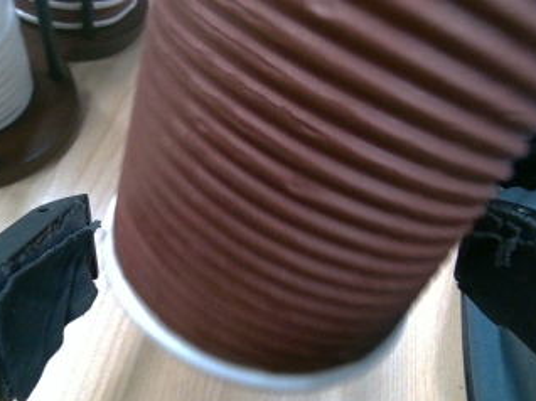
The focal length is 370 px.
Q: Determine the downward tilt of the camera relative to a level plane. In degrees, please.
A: About 55°.
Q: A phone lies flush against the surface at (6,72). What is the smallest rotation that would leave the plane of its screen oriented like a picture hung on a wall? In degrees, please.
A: About 1°.
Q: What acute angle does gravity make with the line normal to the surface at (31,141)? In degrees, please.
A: About 6°.
